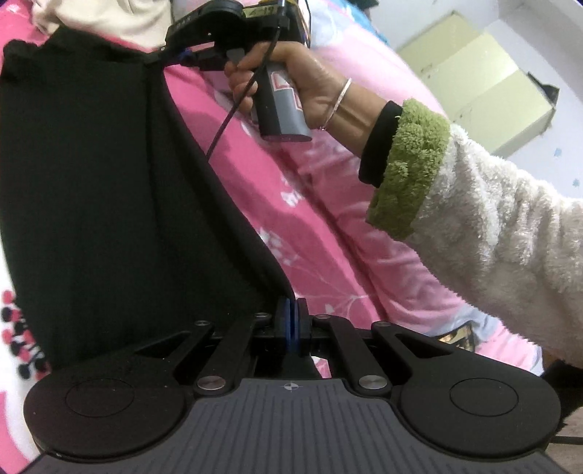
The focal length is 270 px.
| the surface at x=328, y=55 ↔ the surface at x=462, y=90 distance | 145 centimetres. |
| distance the surface at x=280, y=221 to the surface at x=436, y=57 | 174 centimetres. |
| measured depth of the surface at x=462, y=90 | 121 centimetres. |
| depth at the surface at x=122, y=364 | 6 centimetres. |
